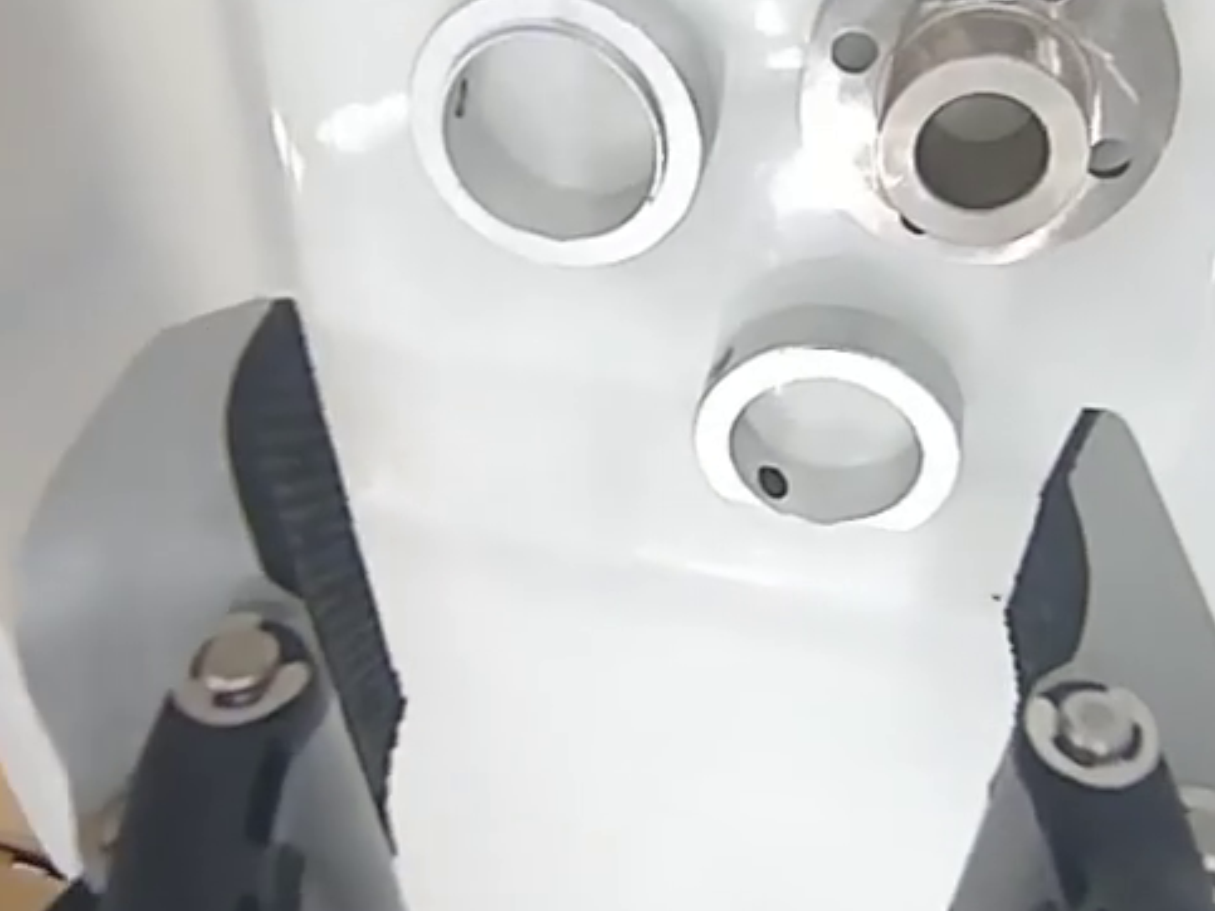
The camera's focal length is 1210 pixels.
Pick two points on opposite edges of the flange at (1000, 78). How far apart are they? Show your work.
True span ≈ 5.5 cm
Opposite edges: (815, 23), (1169, 128)
Span in the image = sqrt((1169 - 815)^2 + (128 - 23)^2) = 369 px
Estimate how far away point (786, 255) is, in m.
0.215
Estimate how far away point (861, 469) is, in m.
0.237
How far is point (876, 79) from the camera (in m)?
0.182
